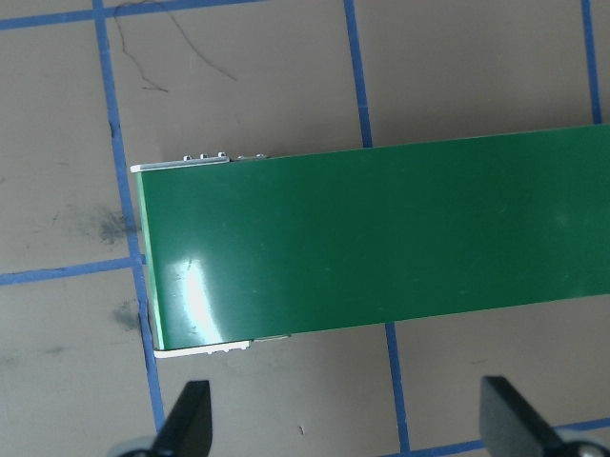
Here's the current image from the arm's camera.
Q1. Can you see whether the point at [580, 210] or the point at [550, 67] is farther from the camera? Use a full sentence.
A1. Between the point at [580, 210] and the point at [550, 67], the object deeper in the scene is the point at [550, 67].

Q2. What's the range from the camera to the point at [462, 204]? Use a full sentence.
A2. The camera sees the point at [462, 204] at a depth of 387 millimetres.

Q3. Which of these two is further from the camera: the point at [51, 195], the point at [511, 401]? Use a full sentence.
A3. In terms of distance to the camera, between the point at [51, 195] and the point at [511, 401] the larger belongs to the point at [51, 195].

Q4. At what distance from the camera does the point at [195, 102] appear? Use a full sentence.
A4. In this image, the depth of the point at [195, 102] is roughly 437 millimetres.

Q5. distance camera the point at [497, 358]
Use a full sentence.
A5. From where the picture was taken, the point at [497, 358] is about 462 millimetres away.

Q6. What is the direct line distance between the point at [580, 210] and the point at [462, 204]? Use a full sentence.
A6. Measured in 3D, the distance from the point at [580, 210] to the point at [462, 204] is 110 millimetres.

